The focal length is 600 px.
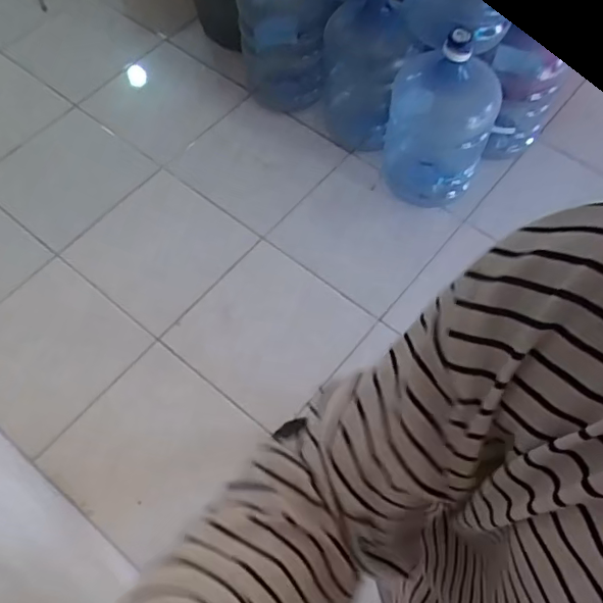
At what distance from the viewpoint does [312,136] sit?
195.6 centimetres

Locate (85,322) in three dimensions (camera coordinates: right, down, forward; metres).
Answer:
(-0.566, 0.056, 1.578)

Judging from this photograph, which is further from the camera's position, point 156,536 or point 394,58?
point 394,58

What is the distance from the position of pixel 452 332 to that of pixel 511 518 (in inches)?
3.31

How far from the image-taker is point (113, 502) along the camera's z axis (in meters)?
1.383

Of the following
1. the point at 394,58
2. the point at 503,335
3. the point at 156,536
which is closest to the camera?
the point at 503,335

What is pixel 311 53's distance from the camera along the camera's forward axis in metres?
1.778

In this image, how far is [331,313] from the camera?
1606 mm

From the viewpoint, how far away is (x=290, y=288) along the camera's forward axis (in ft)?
5.320

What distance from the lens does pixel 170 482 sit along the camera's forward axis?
1400 mm

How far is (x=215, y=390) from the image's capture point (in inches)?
60.12

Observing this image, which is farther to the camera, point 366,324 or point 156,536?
point 366,324

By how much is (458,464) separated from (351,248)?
142.7 centimetres

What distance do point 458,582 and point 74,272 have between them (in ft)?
4.897

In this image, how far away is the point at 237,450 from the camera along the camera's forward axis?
1.423m

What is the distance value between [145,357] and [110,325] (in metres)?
0.136

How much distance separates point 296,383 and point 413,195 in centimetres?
59.9

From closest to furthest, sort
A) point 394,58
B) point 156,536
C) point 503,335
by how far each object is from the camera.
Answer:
point 503,335
point 156,536
point 394,58

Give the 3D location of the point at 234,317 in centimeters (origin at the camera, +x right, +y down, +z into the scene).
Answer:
(-17.8, 4.3, 158.9)

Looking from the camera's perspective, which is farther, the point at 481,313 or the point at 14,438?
the point at 14,438

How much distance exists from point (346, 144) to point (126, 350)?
0.907 m

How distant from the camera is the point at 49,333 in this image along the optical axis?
1.541 metres

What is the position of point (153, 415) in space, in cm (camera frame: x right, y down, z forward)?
(-36.6, 28.3, 149.4)
